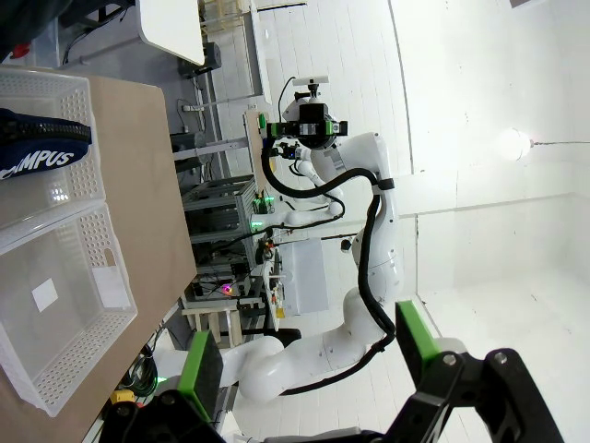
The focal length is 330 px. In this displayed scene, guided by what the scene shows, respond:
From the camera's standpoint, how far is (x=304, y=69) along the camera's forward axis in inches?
155.77

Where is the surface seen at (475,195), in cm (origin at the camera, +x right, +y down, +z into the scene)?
(251.0, -44.1, 422.2)

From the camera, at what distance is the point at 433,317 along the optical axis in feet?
13.779

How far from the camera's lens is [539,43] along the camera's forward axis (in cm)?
328.2

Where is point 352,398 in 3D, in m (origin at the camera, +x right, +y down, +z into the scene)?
(0.548, 1.659, 2.923)

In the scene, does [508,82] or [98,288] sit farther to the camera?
[508,82]

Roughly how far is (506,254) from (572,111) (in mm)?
2468

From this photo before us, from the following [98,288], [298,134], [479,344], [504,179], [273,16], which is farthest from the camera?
[504,179]

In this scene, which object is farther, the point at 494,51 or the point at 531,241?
the point at 531,241

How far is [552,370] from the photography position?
2574 millimetres

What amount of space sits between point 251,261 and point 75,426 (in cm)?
231.0

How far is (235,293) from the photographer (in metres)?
2.708

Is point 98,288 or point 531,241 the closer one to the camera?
point 98,288

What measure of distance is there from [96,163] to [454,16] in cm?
462.9

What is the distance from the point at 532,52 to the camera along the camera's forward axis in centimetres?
335.5

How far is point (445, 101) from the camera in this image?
3.858m

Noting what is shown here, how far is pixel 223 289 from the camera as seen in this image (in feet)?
8.992

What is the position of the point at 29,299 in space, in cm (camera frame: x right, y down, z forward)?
(-38.5, 10.5, 36.7)

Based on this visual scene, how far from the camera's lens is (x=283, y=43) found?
3856 millimetres

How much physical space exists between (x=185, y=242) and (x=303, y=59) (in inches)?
144.37

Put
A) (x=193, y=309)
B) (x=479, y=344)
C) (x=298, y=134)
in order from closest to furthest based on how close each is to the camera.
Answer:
(x=298, y=134) < (x=193, y=309) < (x=479, y=344)

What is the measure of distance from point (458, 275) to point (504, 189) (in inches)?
57.63

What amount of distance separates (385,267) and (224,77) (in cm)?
396.3
